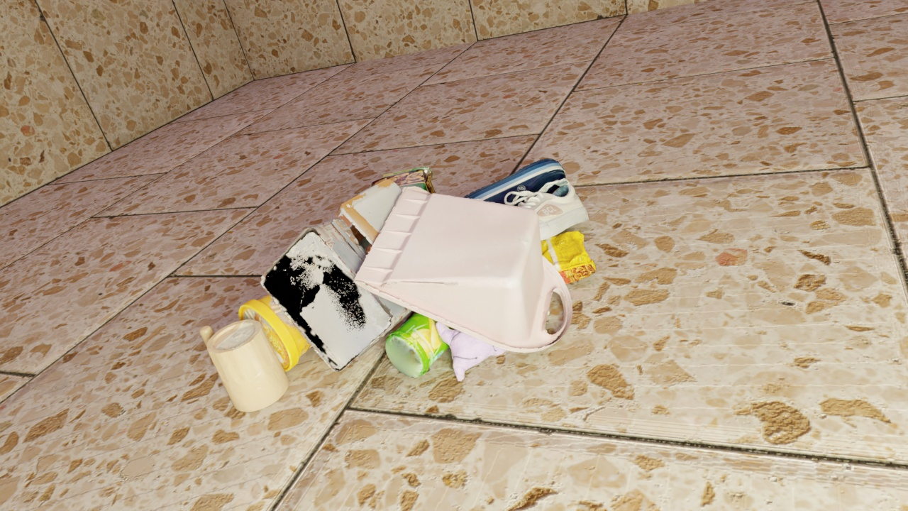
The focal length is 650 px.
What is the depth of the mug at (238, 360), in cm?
93.4
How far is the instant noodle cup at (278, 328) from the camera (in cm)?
99.1
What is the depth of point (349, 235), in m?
1.255
